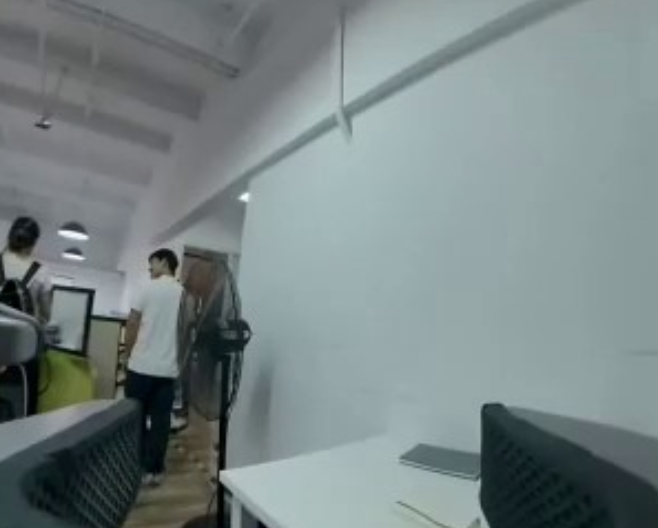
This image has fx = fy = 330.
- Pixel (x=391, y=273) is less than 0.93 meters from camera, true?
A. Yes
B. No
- B.
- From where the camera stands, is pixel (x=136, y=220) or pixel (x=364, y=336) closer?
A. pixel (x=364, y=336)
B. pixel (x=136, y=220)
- A.
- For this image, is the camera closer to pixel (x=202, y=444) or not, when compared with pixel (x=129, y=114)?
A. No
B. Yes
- B.
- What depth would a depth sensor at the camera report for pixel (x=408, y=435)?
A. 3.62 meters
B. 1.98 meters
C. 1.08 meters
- C.
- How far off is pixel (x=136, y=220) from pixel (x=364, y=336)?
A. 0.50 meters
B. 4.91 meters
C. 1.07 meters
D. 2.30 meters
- B.
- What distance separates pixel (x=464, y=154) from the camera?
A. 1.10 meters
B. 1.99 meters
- A.
